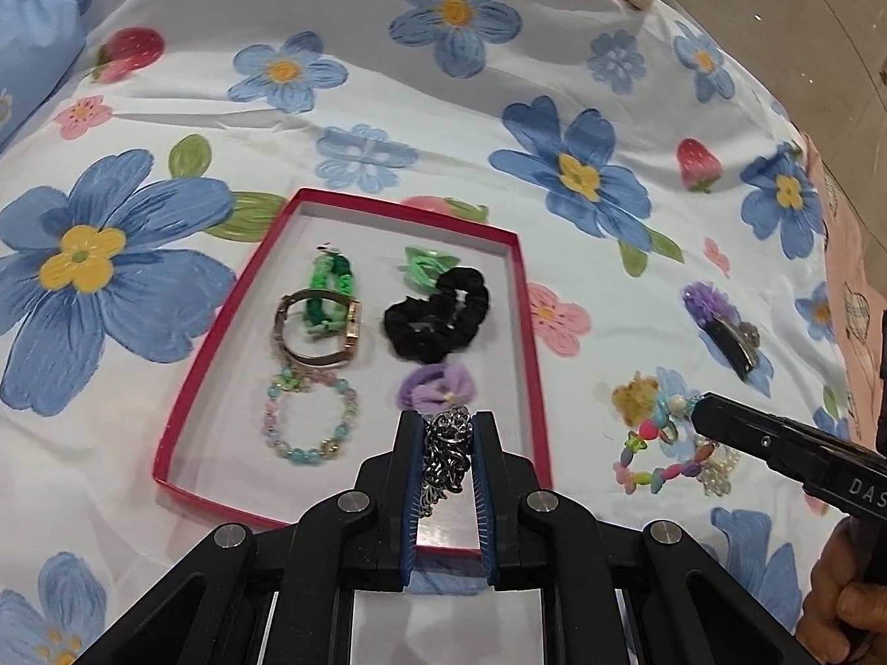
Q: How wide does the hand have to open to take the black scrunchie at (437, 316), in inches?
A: 1.9 inches.
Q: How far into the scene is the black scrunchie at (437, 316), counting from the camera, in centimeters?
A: 29.8 centimeters.
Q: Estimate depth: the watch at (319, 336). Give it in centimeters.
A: 27.5 centimeters.
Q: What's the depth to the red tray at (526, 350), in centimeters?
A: 29.3 centimeters.
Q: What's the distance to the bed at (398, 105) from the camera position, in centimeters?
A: 45.9 centimeters.
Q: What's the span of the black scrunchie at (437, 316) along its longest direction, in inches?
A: 3.4 inches.
